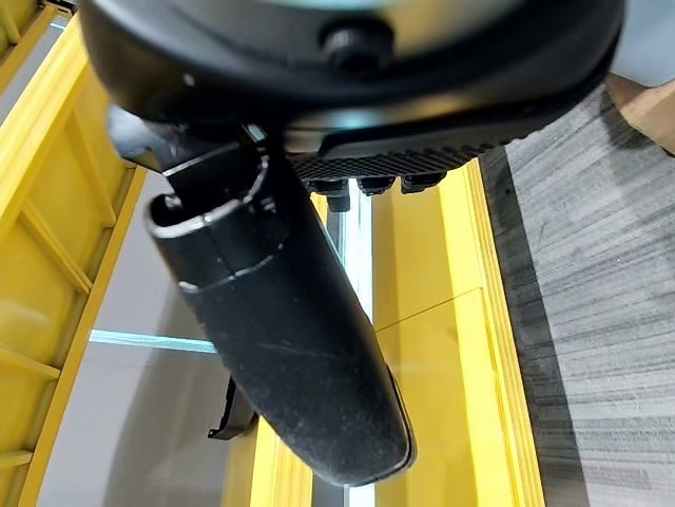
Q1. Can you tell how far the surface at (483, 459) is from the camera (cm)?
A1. About 53.0 cm

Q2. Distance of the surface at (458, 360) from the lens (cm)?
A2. About 62.7 cm

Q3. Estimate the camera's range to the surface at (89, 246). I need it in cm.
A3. About 64.6 cm

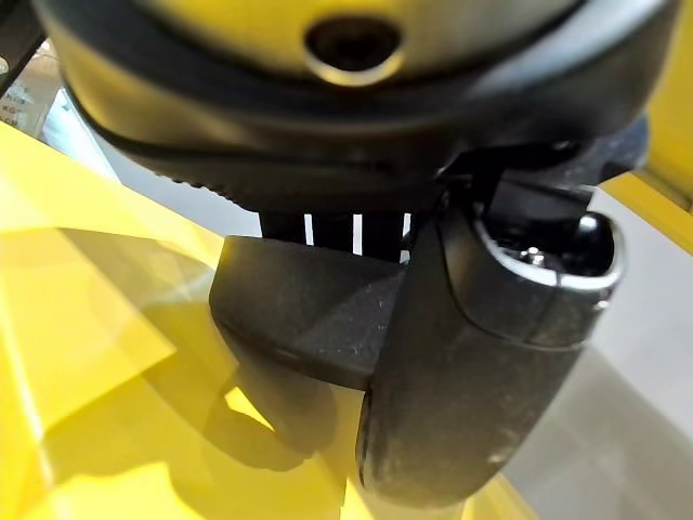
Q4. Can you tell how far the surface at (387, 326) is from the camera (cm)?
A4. About 8.6 cm

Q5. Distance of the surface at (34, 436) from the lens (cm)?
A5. About 6.2 cm

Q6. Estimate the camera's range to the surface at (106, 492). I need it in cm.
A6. About 6.4 cm

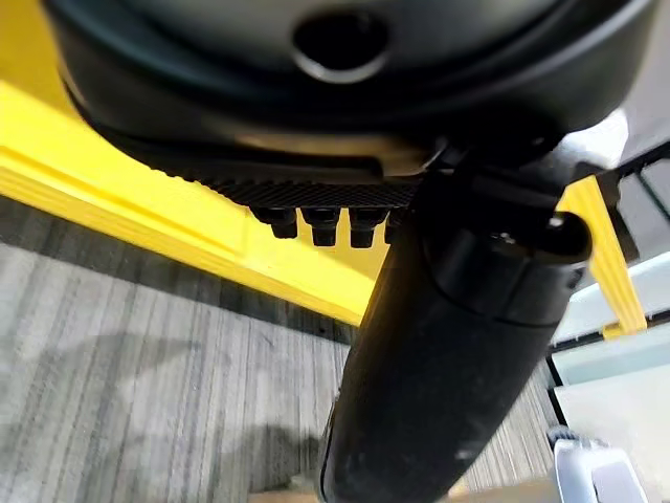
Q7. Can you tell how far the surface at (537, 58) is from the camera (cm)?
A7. About 4.5 cm

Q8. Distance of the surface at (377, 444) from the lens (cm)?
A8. About 8.4 cm

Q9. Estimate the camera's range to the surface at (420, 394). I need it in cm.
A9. About 7.6 cm

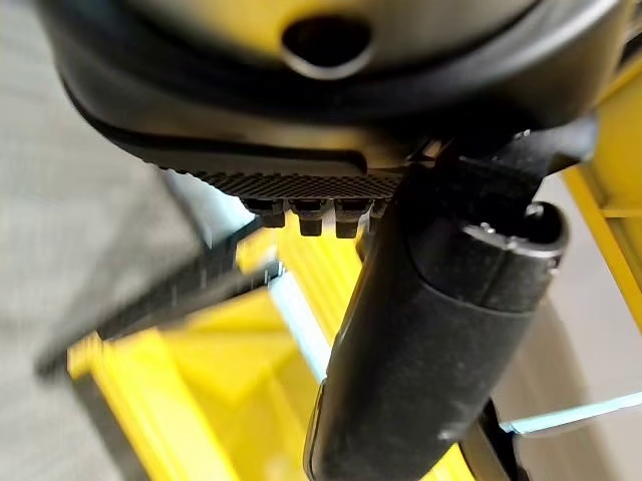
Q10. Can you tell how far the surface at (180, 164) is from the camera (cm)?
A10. About 6.6 cm

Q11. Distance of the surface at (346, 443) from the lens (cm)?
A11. About 8.9 cm

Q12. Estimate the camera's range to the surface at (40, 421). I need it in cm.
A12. About 48.8 cm

